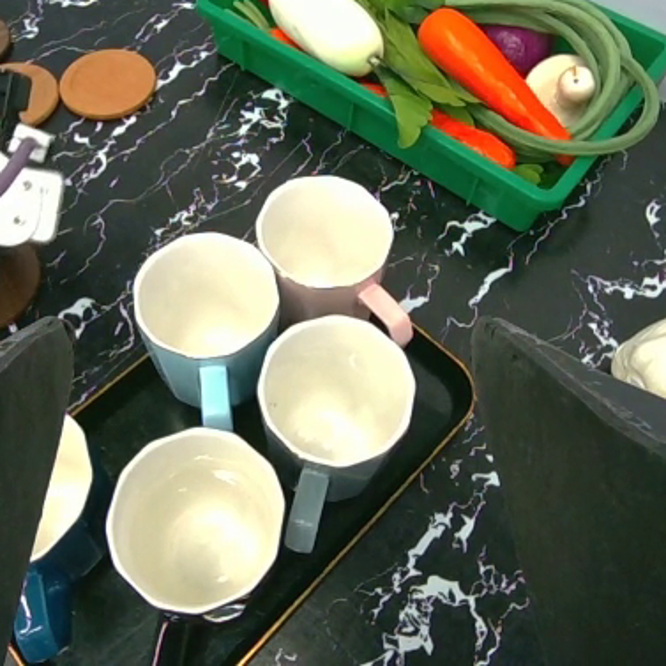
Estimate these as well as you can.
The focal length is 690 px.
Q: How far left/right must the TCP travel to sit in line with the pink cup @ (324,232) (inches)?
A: 1.1 inches right
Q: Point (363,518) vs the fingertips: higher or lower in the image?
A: lower
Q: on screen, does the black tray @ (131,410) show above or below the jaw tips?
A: below
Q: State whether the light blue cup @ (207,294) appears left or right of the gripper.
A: left
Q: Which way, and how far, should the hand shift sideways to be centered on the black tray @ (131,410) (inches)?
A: 3.9 inches left
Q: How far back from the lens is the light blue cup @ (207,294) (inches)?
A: 16.5 inches
